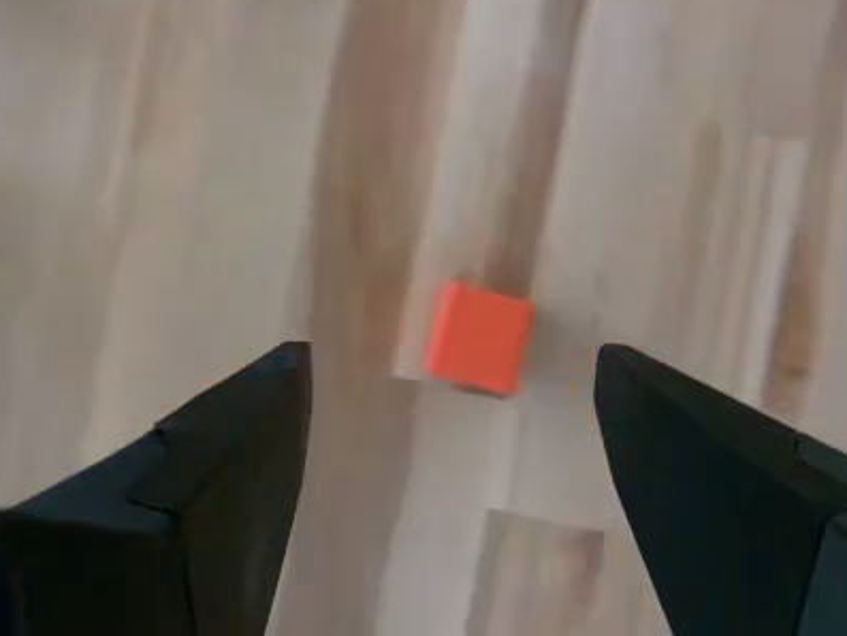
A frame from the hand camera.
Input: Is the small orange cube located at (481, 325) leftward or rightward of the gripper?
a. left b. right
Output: b
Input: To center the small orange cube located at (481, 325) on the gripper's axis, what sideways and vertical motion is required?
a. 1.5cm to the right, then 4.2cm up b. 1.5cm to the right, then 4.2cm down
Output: b
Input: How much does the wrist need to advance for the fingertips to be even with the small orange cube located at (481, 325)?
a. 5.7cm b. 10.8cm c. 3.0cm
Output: b
